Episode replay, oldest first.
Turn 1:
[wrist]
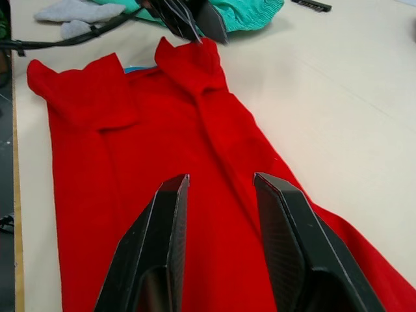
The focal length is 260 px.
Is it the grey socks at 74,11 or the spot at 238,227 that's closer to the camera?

the spot at 238,227

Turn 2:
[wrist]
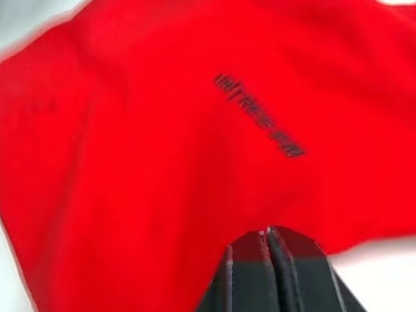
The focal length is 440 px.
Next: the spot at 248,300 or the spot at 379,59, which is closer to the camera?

the spot at 248,300

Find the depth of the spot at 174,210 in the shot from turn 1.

6.9 cm

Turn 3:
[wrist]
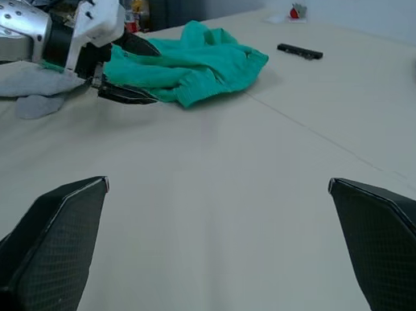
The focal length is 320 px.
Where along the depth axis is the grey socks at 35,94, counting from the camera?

47.5 cm

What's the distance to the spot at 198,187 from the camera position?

30.6 cm

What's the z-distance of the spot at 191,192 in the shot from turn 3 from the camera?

30.1 cm

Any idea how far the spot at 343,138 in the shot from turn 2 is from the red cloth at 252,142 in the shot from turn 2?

3.3 cm

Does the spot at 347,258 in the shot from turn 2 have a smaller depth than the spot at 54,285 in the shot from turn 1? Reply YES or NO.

YES

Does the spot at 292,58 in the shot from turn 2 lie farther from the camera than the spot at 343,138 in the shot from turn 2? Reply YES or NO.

YES

